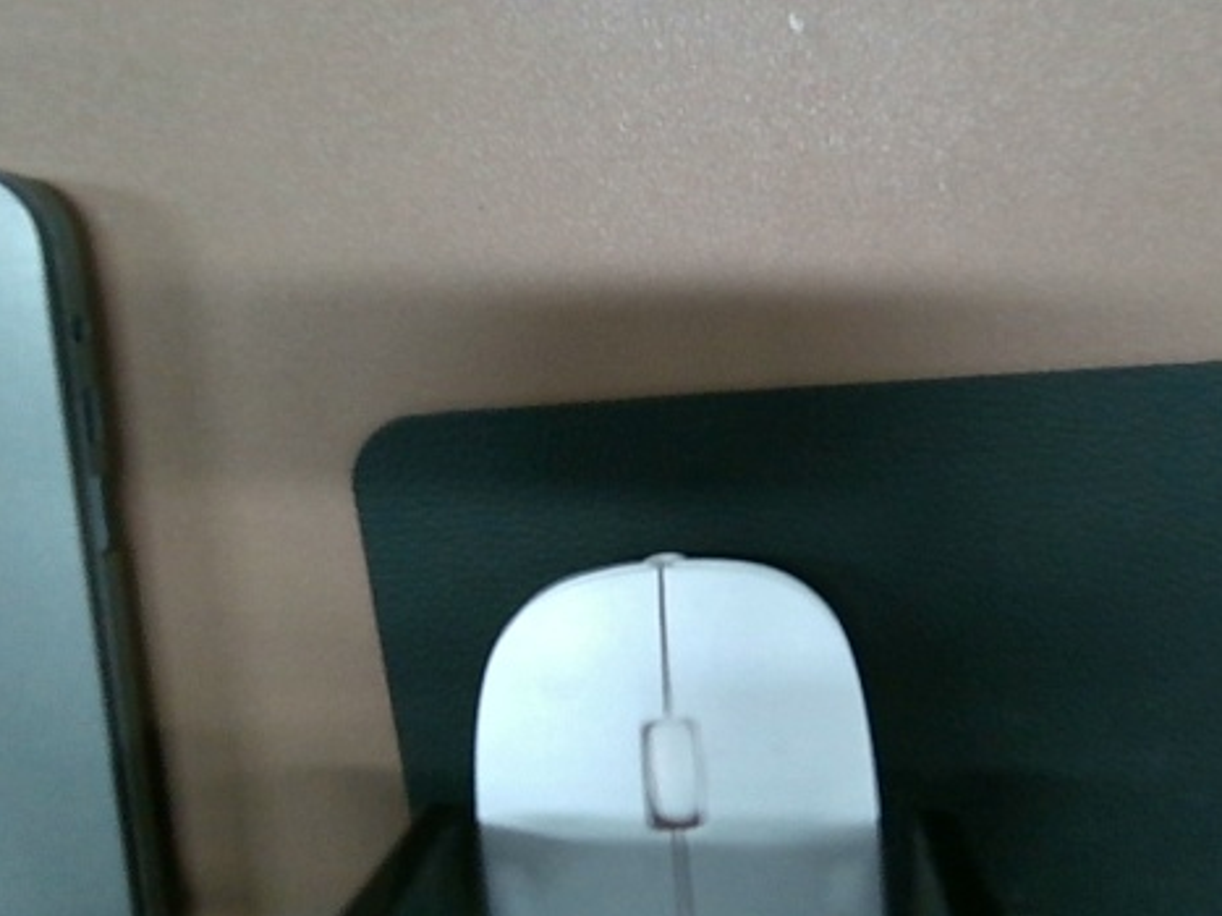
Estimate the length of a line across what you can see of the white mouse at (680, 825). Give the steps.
Actual size: about 5.9 cm
Endpoints: (479, 840), (881, 811)
Size in the image = sqrt((881 - 479)^2 + (840 - 811)^2) = 403 px
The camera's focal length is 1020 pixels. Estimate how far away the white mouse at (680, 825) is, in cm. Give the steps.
Depth = focal length * actual size / size in the image = 1020 * 5.9 / 403 = 14.9 cm
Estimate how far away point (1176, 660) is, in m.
0.157
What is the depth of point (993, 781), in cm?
16.1
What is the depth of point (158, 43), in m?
0.136
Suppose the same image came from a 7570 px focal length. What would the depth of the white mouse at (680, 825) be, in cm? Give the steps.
Depth = focal length * actual size / size in the image = 7570 * 5.9 / 403 = 110.8 cm
